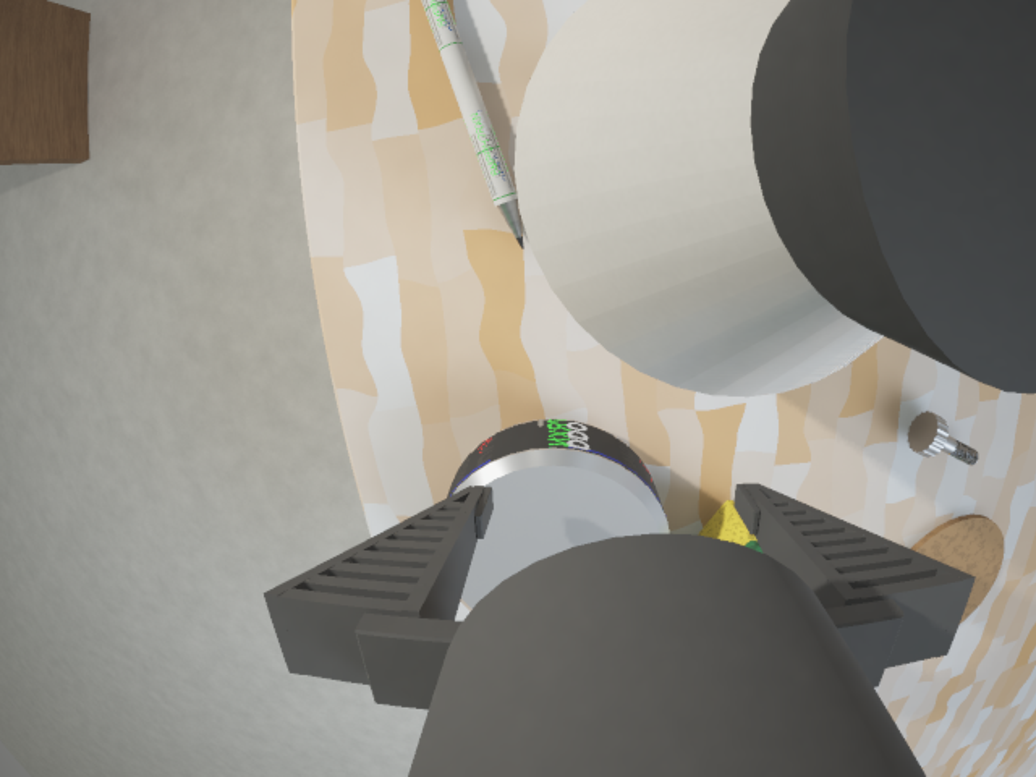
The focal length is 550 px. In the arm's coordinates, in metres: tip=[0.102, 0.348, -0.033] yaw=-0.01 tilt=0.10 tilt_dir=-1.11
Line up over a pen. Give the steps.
Pen: pixel (475, 114)
Where the gripper would land: (608, 463)
Error right in the picture ≈ -0.042 m
Error up in the picture ≈ 0.115 m
Picture right, in the arm's axes = (cos(yaw), sin(yaw)) = (cos(-0.01), sin(-0.01)) = (1.000, -0.010)
Picture up, in the arm's axes = (-sin(yaw), cos(yaw)) = (0.010, 1.000)
Move = error right × picture right + error up × picture up = -0.042 × (1.000, -0.010) + 0.115 × (0.010, 1.000) = (-0.041, 0.115) m
New position = tip + move = (0.102, 0.348) + (-0.041, 0.115) = (0.061, 0.463) m
Distance to move = √((-0.041)² + 0.115²) = 0.122 m
Lined up to begin with (within 0.02 m)? 0.122 ≥ 0.02, so no
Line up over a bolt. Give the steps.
Bolt: pixel (934, 437)
Where the gripper would land: (608, 463)
Error right in the picture ≈ 0.141 m
Error up in the picture ≈ -0.003 m
Picture right, in the arm's axes = (cos(yaw), sin(yaw)) = (cos(-0.01), sin(-0.01)) = (1.000, -0.010)
Picture up, in the arm's axes = (-sin(yaw), cos(yaw)) = (0.010, 1.000)
Move = error right × picture right + error up × picture up = 0.141 × (1.000, -0.010) + (-0.003) × (0.010, 1.000) = (0.141, -0.004) m
New position = tip + move = (0.102, 0.348) + (0.141, -0.004) = (0.243, 0.344) m
Distance to move = √(0.141² + (-0.004)²) = 0.141 m
Lined up to begin with (within 0.02 m)? 0.141 ≥ 0.02, so no
